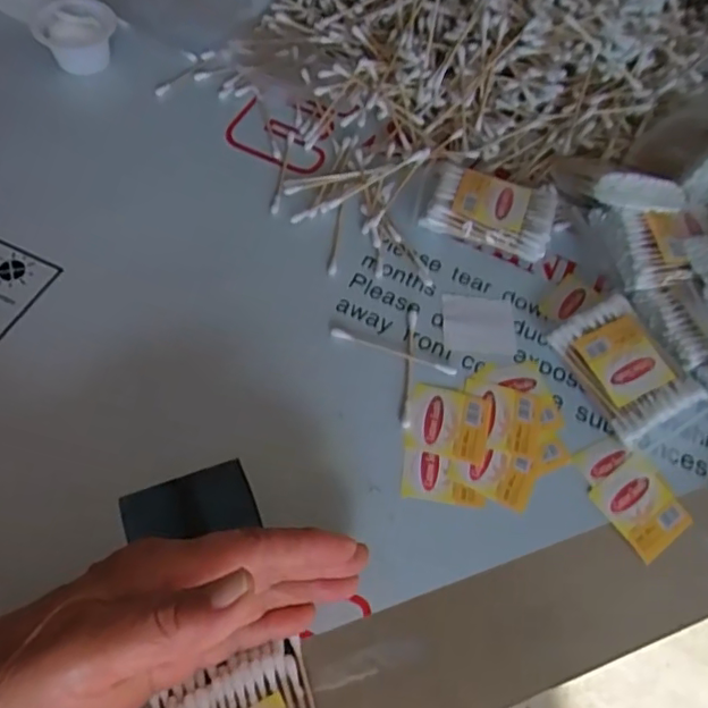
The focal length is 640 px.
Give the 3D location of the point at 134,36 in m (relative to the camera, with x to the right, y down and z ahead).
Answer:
(-0.157, -0.227, 0.460)

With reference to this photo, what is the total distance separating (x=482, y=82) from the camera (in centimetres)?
44.1

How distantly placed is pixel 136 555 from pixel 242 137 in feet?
0.991

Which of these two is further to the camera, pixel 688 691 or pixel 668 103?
pixel 688 691

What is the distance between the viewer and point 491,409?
35.1cm

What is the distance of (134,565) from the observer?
0.747ft

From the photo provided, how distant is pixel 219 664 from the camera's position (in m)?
0.270

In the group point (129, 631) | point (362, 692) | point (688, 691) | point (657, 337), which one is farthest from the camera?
point (688, 691)

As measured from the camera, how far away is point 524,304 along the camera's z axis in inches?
15.35

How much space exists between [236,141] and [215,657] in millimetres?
321

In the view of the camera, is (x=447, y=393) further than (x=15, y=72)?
No

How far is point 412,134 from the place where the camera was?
1.428 ft

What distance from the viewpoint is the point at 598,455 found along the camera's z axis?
34.6 cm

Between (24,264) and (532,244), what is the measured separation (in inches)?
11.59

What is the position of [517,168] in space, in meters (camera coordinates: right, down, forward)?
(0.112, -0.126, 0.438)

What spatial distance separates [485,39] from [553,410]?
25.9cm

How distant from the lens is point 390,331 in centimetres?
37.2

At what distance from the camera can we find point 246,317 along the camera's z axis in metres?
0.373

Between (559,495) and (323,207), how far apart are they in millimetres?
218

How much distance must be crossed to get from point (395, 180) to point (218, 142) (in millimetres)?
128

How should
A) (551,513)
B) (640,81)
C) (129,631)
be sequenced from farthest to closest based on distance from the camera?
1. (640,81)
2. (551,513)
3. (129,631)

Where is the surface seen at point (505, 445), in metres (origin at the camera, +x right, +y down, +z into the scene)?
(0.080, 0.048, 0.341)

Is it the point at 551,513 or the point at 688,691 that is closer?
the point at 551,513
